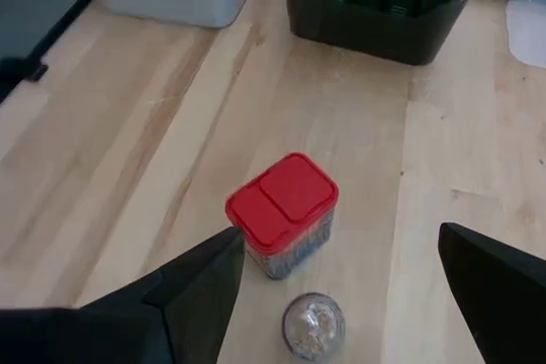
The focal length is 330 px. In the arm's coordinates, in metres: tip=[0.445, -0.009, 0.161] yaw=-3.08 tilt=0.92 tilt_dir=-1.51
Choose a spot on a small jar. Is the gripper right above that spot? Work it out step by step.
Small jar: at (313, 326)
Going straight down, the gripper lands at: (324, 305)
Gap right in the image ≈ -0.007 m
Gap up in the image ≈ -0.012 m
Image right, in the arm's axes = (cos(yaw), sin(yaw)) = (cos(-3.08), sin(-3.08)) = (-0.998, -0.062)
Image up, in the arm's axes = (-sin(yaw), cos(yaw)) = (0.062, -0.998)
Move = gap right × image right + gap up × image up = -0.007 × (-0.998, -0.062) + (-0.012) × (0.062, -0.998) = (0.006, 0.012) m
Target = tip + move = (0.445, -0.009) + (0.006, 0.012) = (0.451, 0.003) m
Distance to move = √(0.006² + 0.012²) = 0.013 m
Lined up (within 0.02 m)? 0.013 < 0.02, so yes
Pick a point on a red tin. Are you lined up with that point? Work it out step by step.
Red tin: at (282, 213)
Going straight down, the gripper lands at: (324, 305)
Gap right in the image ≈ -0.026 m
Gap up in the image ≈ 0.049 m
Image right, in the arm's axes = (cos(yaw), sin(yaw)) = (cos(-3.08), sin(-3.08)) = (-0.998, -0.062)
Image up, in the arm's axes = (-sin(yaw), cos(yaw)) = (0.062, -0.998)
Move = gap right × image right + gap up × image up = -0.026 × (-0.998, -0.062) + 0.049 × (0.062, -0.998) = (0.029, -0.047) m
Target = tip + move = (0.445, -0.009) + (0.029, -0.047) = (0.474, -0.056) m
Distance to move = √(0.029² + (-0.047)²) = 0.055 m
Lined up (within 0.02 m)? 0.055 ≥ 0.02, so no
